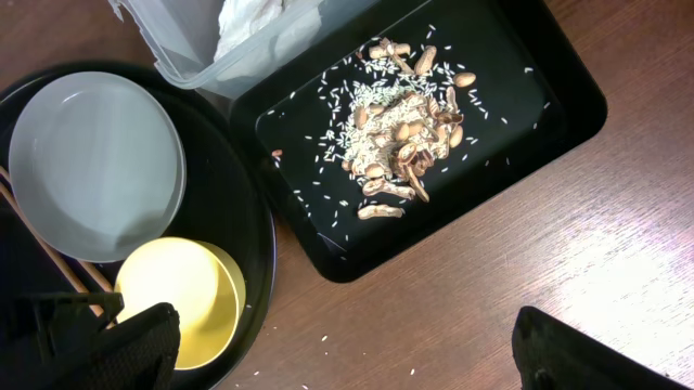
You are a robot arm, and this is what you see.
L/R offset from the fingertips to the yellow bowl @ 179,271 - left by 6.6 inches
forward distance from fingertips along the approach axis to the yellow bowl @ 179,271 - 8.5 inches
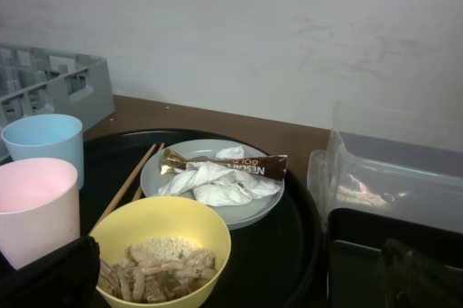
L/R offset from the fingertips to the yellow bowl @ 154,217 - left by 3.2 inches
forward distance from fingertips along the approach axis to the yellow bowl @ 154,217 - 6.2 inches
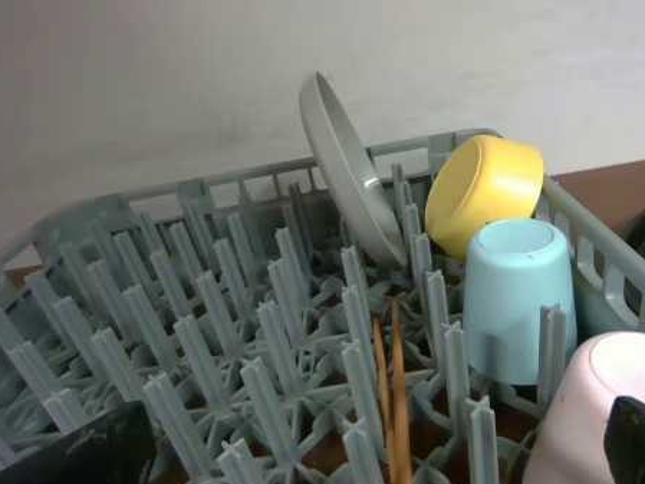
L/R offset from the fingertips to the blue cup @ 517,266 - right by 2.9 inches
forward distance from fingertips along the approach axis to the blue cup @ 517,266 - 6.3 inches
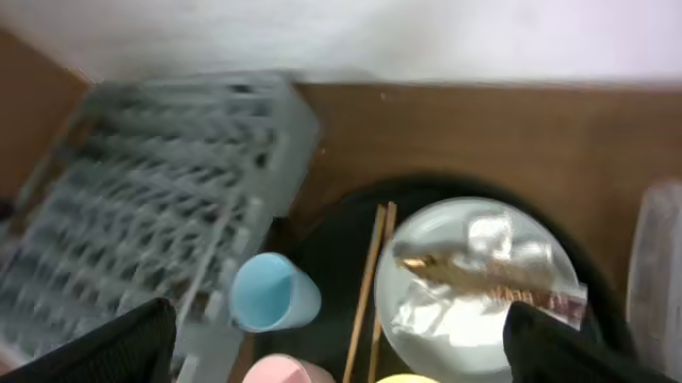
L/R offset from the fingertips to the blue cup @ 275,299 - left by 2.8 inches
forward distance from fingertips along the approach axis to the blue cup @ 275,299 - 9.0 inches
